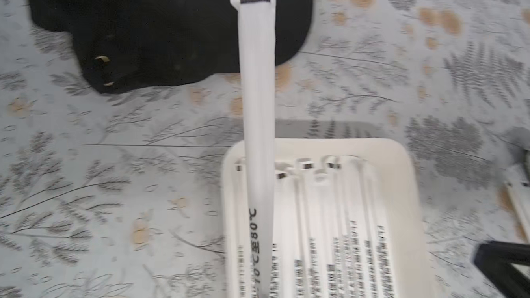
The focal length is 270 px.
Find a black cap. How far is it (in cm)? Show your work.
Location: (151, 33)
Edges: (30, 10), (312, 10)
Size in the image = 312 − 30 = 282 px
Physical size ≈ 24.4 cm
Depth = focal length × physical size ÷ size in the image = 270 × 24.4 ÷ 282 = 23.4 cm
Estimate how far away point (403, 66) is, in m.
0.33
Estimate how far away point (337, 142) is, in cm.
25.0
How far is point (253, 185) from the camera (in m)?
0.10
